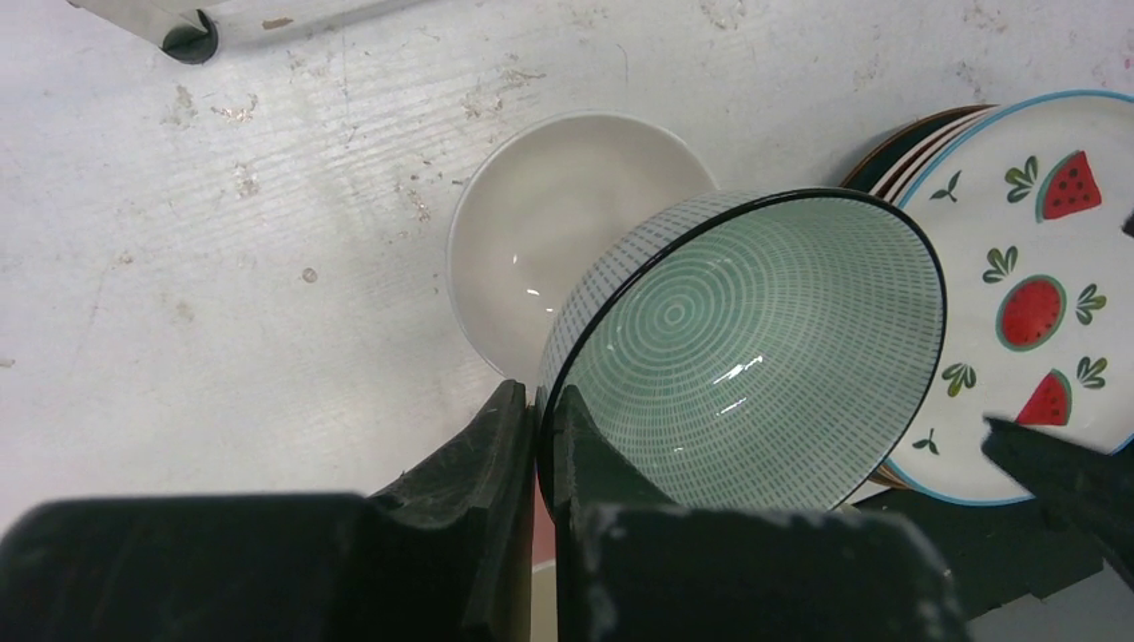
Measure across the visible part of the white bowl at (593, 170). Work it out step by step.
Actual span ≈ 13.0 cm
Opposite edges: (461, 326), (647, 123)
Apparent span = √((647 - 461)² + (326 - 123)²) = 275 px
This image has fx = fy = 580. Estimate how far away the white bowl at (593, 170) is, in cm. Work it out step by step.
Depth = focal length · actual span / apparent span = 580 · 13.0 / 275 = 27.4 cm
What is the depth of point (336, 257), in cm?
27.3
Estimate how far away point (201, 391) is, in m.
0.27
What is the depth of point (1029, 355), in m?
0.30
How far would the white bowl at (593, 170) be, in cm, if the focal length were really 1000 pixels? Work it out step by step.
Depth = focal length · actual span / apparent span = 1000 · 13.0 / 275 = 47.3 cm
